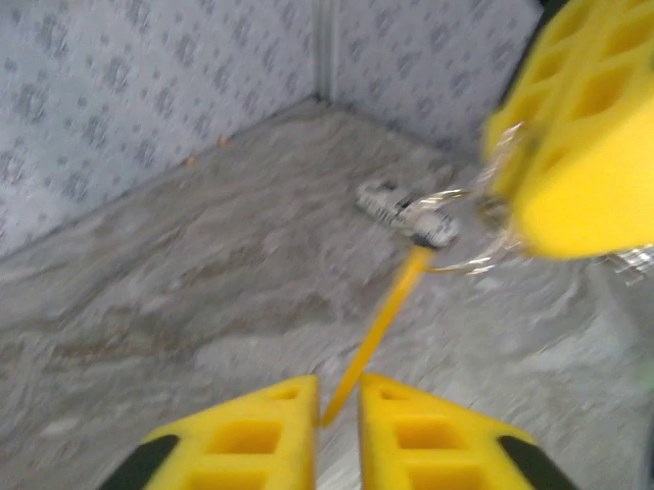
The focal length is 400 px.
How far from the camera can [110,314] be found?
1.559ft

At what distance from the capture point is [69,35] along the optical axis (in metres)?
0.494

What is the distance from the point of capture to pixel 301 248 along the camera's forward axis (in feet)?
1.831

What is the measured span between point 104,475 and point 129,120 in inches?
18.83

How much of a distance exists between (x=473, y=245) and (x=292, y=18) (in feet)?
1.810

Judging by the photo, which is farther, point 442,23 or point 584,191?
point 442,23

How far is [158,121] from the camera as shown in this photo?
25.33 inches

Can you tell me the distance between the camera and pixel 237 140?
0.748 metres

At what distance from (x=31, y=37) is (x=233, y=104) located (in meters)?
0.329

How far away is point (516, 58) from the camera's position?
2.092 ft

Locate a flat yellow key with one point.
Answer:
(383, 322)

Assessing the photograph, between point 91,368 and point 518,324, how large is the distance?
489mm

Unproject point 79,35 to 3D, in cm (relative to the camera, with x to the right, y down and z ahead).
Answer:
(-32.0, -26.7, 50.2)

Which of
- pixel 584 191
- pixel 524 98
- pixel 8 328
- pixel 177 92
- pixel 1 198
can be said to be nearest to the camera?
pixel 584 191

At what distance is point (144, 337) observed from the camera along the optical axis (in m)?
0.455

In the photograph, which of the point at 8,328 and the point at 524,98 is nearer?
the point at 524,98

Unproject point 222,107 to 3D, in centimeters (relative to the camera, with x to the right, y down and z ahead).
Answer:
(-20.1, -25.3, 73.1)

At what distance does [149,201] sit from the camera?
0.619m
